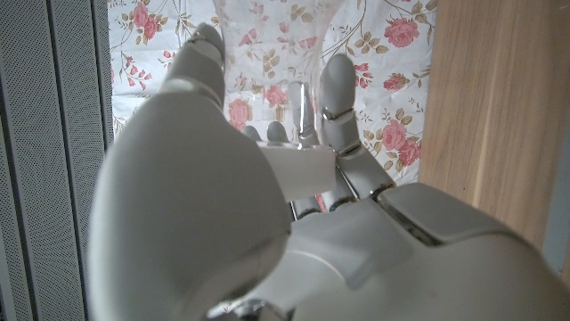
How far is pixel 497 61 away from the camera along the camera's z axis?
10.15 inches

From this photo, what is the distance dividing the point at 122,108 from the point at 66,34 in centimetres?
90.1

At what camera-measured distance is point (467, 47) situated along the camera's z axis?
31.2 centimetres

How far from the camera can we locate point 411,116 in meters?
0.436

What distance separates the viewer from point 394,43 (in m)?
0.434

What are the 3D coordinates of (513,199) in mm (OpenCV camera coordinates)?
(268, 36, 228)

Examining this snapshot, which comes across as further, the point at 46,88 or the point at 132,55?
the point at 46,88

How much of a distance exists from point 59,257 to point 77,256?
3.04 inches

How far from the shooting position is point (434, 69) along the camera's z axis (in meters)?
0.400

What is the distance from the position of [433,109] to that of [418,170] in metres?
0.124

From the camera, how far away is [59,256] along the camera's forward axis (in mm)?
1031

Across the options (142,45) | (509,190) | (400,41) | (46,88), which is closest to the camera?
(509,190)

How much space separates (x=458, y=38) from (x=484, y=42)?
0.067 m

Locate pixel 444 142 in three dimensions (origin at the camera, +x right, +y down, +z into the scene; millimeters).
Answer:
(296, -38, 357)

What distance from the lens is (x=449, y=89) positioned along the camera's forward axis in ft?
1.158

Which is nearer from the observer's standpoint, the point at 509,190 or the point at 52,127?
the point at 509,190

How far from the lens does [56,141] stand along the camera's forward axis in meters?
1.012

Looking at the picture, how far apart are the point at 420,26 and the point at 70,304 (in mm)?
1862

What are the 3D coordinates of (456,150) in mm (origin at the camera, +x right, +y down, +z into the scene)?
(289, -23, 326)

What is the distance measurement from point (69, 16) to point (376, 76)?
153.9cm

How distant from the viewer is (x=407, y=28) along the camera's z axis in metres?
0.427

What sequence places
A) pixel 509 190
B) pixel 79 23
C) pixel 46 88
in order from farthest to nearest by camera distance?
1. pixel 79 23
2. pixel 46 88
3. pixel 509 190

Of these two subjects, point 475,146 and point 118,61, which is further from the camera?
point 118,61
